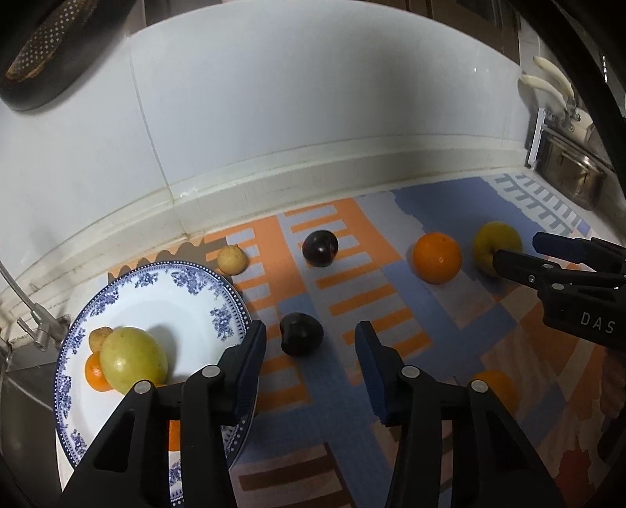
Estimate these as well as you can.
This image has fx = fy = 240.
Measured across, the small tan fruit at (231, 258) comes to 0.026 meters.
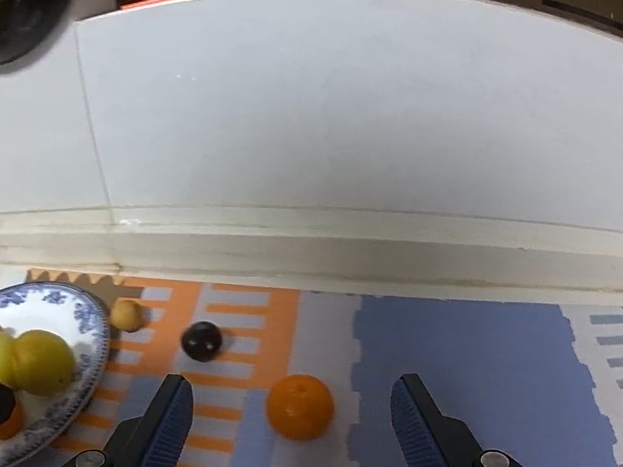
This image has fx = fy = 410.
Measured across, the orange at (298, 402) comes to 0.039 meters.
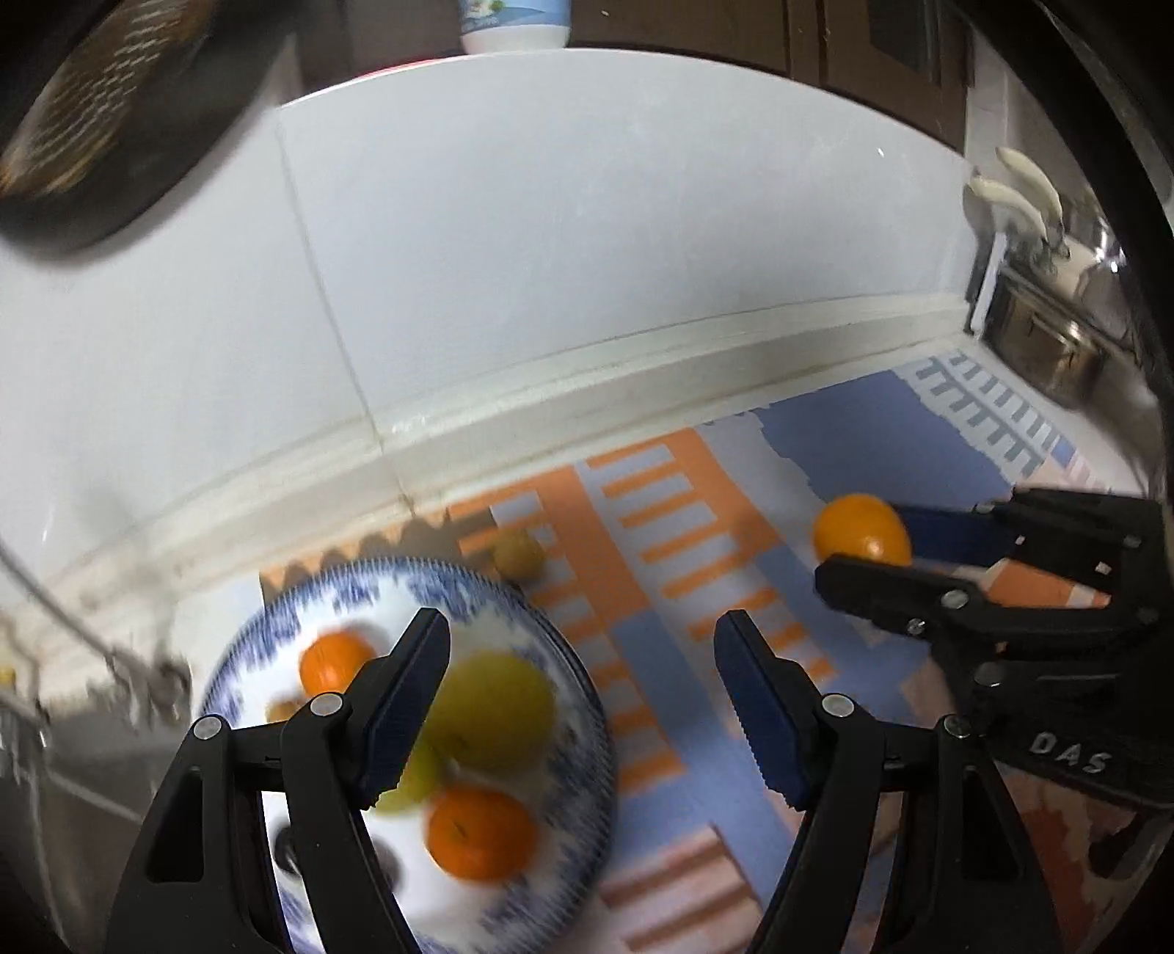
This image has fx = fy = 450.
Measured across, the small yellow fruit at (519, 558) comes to 0.026 meters.
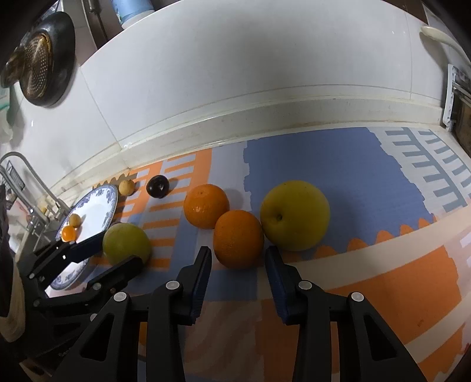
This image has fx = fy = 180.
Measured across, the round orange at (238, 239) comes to 0.033 meters.
